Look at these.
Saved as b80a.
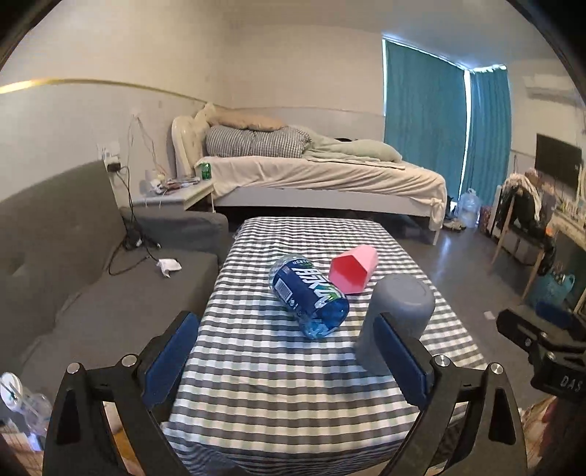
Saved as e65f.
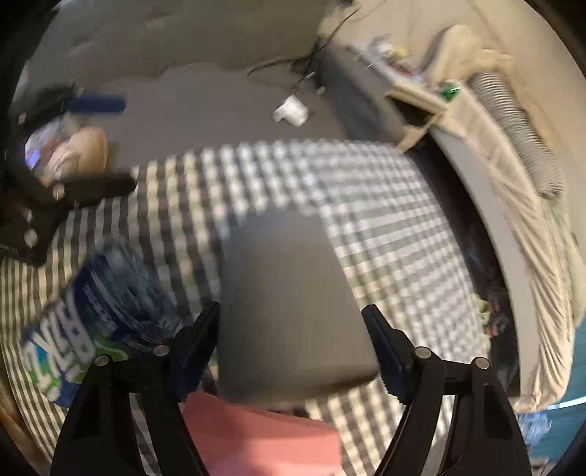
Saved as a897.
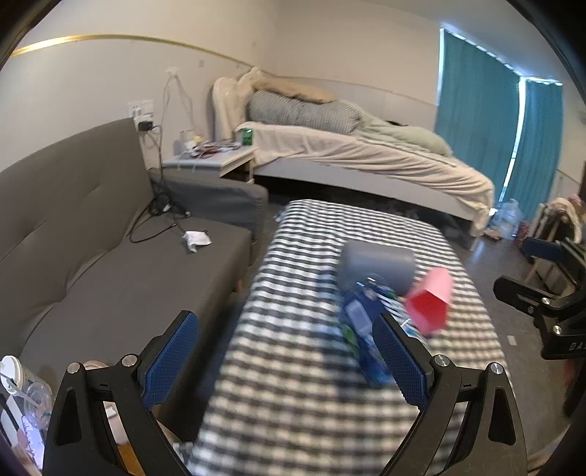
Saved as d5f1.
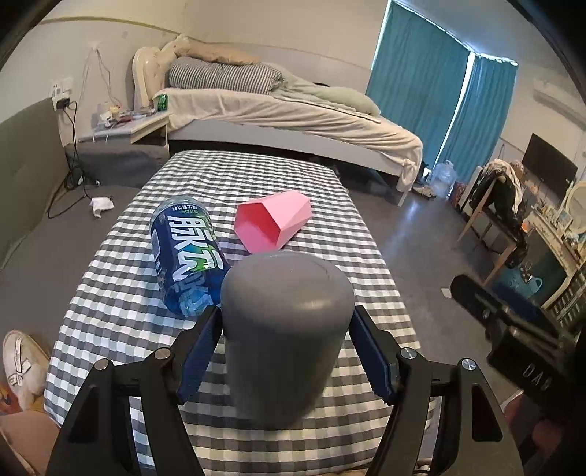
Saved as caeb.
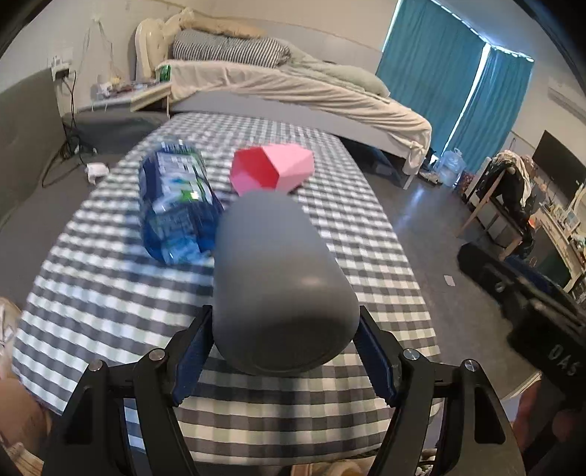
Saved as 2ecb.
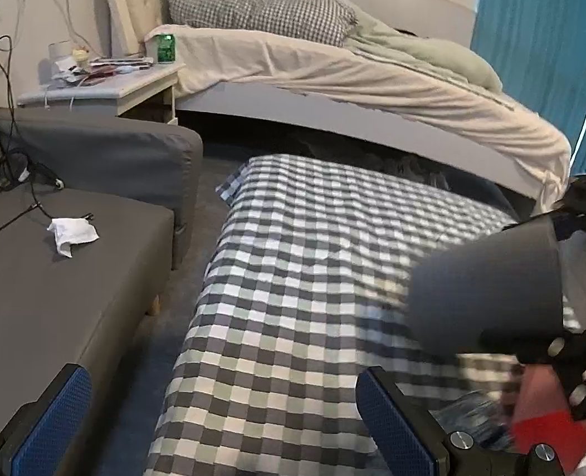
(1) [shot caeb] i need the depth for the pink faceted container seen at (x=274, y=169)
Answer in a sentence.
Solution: I'd estimate 207 mm.
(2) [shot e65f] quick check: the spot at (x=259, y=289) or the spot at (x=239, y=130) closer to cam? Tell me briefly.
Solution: The spot at (x=259, y=289), I think.
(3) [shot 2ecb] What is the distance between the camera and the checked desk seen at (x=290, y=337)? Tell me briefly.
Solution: Looks like 204 mm.
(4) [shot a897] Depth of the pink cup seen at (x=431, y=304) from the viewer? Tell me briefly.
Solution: 224 mm or so.
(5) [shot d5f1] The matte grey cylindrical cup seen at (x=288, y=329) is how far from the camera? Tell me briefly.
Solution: Somewhere near 85 mm.
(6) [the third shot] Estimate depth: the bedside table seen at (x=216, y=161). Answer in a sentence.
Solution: It's roughly 979 mm from the lens.
